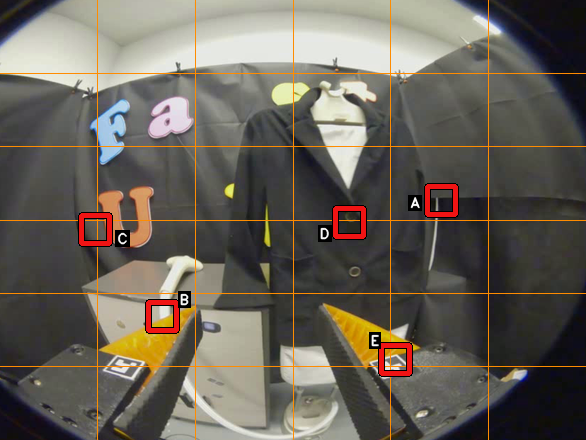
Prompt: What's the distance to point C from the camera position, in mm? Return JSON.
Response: {"value_mm": 726}

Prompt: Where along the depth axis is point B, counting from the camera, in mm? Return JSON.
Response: {"value_mm": 385}

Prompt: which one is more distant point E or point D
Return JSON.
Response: {"value": "point D"}

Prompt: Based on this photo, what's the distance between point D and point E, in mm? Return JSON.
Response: {"value_mm": 382}

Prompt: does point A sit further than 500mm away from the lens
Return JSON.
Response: {"value": true}

